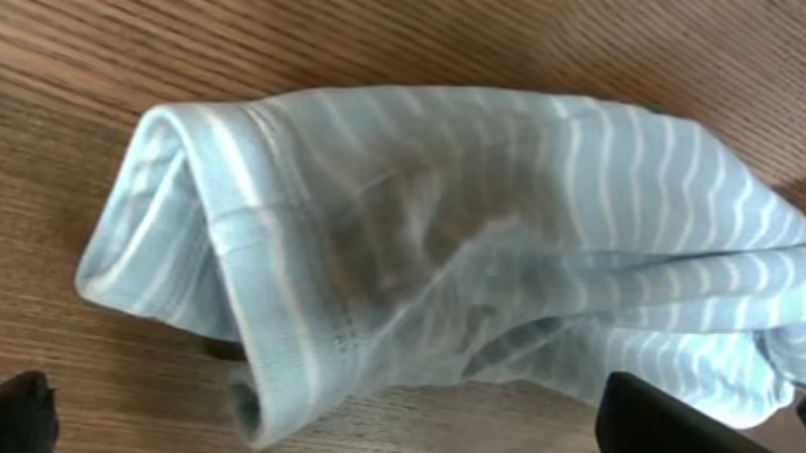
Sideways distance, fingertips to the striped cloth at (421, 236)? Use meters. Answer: The arm's lateral step to align the jaws with the striped cloth at (421, 236) is 0.025 meters right.
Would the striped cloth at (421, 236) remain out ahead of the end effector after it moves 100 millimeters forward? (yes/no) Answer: No.
